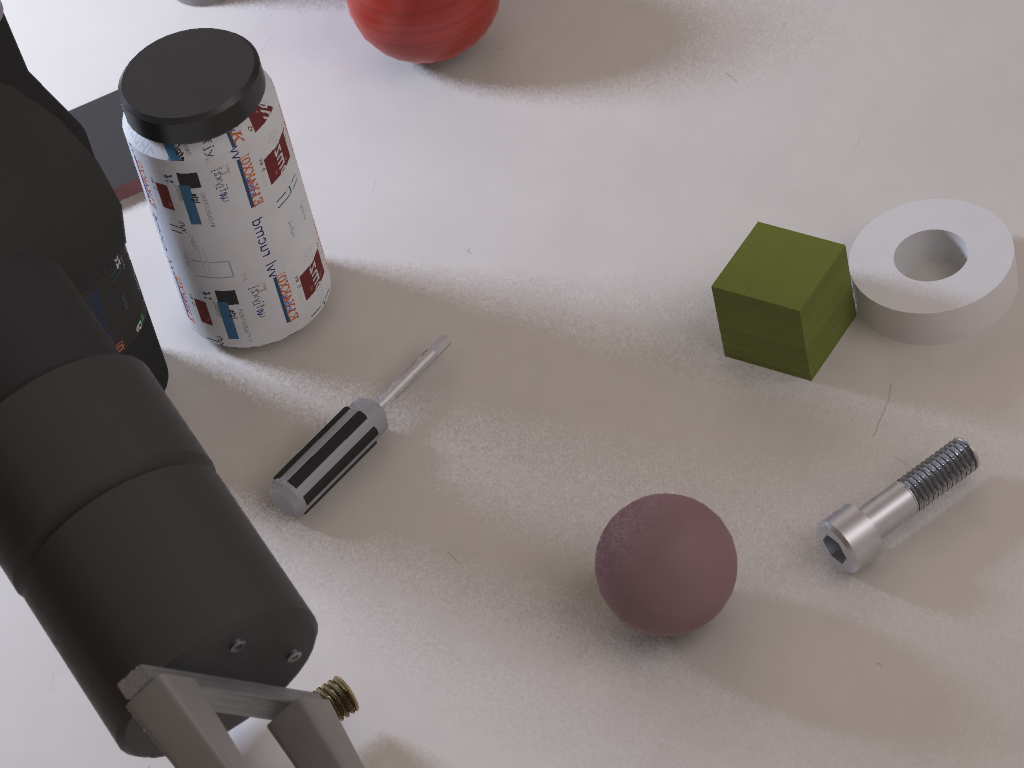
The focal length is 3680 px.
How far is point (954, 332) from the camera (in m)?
1.557
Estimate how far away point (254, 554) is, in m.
1.096
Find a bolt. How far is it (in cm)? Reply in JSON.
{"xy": [892, 506], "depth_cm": 147.6}
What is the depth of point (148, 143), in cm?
155.7
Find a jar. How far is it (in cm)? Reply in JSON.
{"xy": [223, 187], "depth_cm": 156.2}
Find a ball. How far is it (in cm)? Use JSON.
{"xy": [666, 564], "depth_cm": 143.4}
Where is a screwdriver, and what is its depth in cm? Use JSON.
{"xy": [342, 442], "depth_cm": 155.9}
